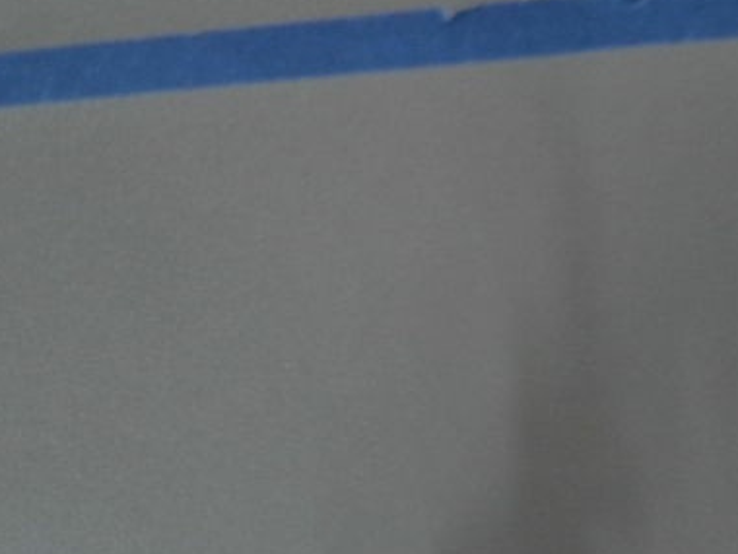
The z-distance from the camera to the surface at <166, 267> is 17 cm.
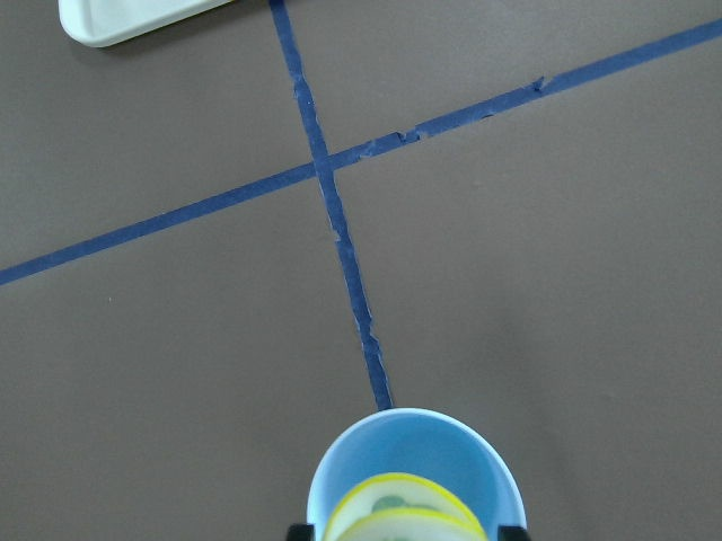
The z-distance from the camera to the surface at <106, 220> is 33 cm.
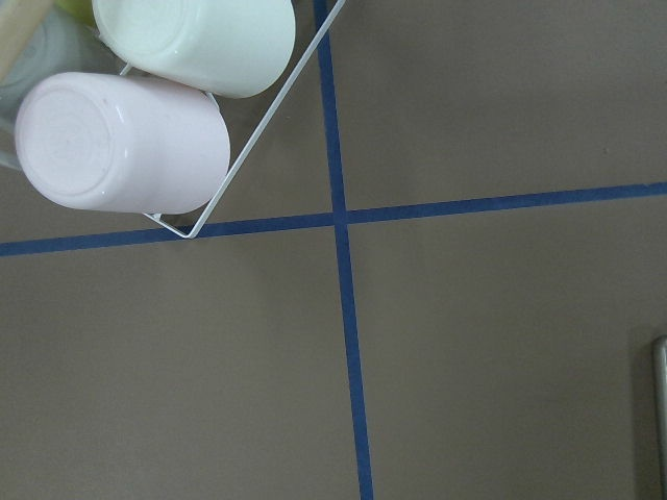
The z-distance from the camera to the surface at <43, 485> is 36 cm.
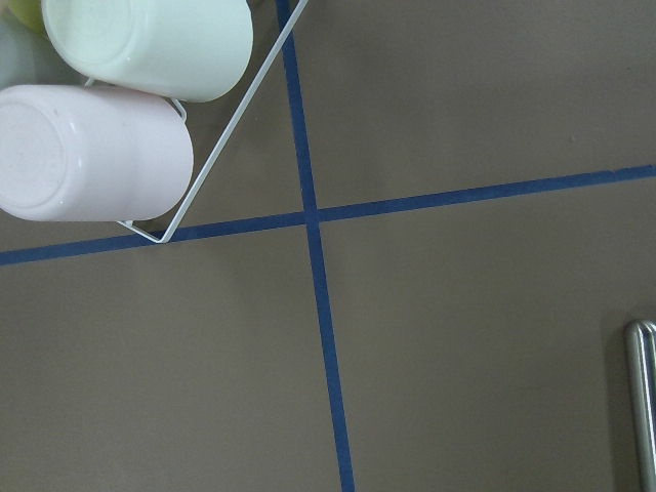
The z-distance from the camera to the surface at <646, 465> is 36 cm.
